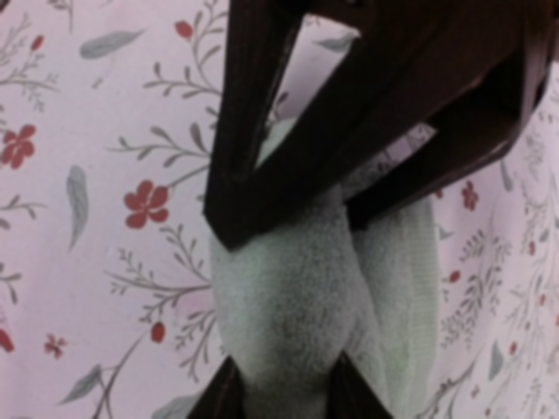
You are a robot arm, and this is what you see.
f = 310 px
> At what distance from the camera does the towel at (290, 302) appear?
3 in
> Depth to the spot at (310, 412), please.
3 in
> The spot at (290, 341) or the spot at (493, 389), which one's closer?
the spot at (290, 341)
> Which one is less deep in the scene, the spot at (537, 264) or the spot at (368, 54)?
the spot at (368, 54)
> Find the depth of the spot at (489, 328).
6 in
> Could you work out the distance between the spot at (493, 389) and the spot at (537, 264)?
4 in
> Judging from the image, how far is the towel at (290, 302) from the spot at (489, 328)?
7 in
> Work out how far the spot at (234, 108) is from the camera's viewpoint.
3 in
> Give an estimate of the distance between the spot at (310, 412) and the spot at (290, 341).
1 in
